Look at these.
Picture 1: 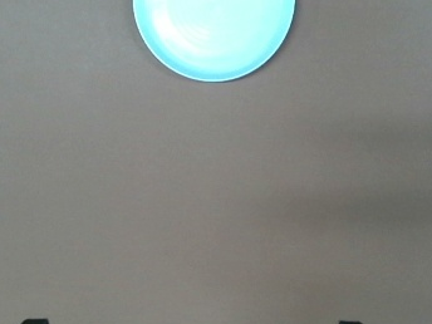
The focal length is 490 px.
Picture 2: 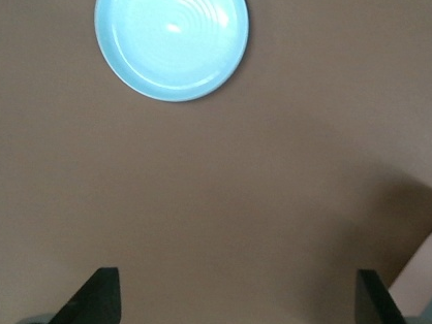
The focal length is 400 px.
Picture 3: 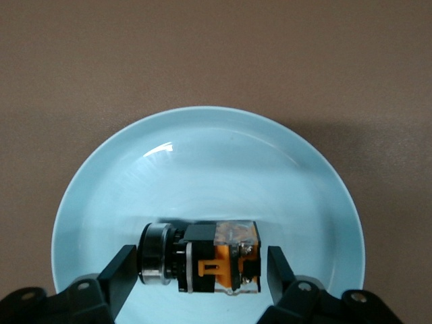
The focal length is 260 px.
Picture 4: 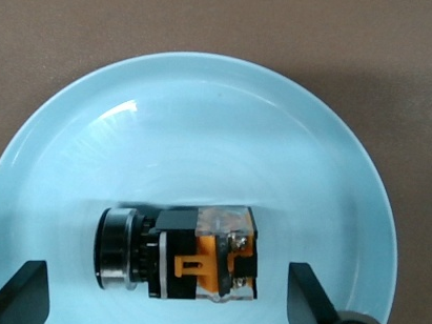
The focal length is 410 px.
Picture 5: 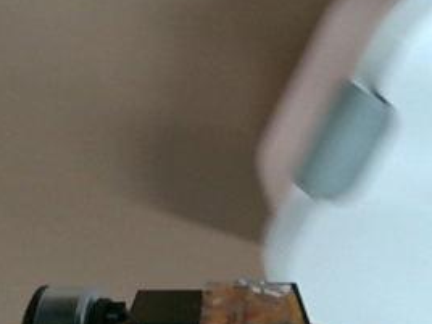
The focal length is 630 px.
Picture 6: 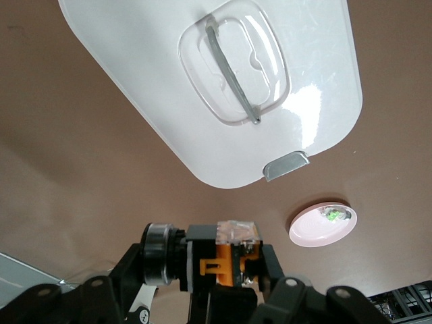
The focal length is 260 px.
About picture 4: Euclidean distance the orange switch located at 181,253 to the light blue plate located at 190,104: 6.5 centimeters.
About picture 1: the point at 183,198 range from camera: 61.9 centimeters.
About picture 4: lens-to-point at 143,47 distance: 18.6 centimeters.
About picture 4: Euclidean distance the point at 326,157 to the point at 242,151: 3.7 centimeters.
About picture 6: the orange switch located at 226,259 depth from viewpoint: 13.5 centimeters.
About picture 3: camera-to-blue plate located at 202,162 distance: 16.1 centimeters.
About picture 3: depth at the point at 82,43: 16.4 centimeters.
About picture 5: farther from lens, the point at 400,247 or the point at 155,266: The point at 155,266.
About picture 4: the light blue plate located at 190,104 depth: 18.2 centimeters.
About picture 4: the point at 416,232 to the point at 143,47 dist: 15.7 centimeters.
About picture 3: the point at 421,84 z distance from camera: 16.0 centimeters.
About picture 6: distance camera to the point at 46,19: 36.2 centimeters.
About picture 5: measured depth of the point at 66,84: 45.9 centimeters.
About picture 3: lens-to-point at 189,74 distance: 16.4 centimeters.
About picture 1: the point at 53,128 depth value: 61.5 centimeters.
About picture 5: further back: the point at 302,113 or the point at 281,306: The point at 302,113.
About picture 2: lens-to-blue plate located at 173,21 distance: 49.4 centimeters.
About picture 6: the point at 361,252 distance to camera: 86.0 centimeters.
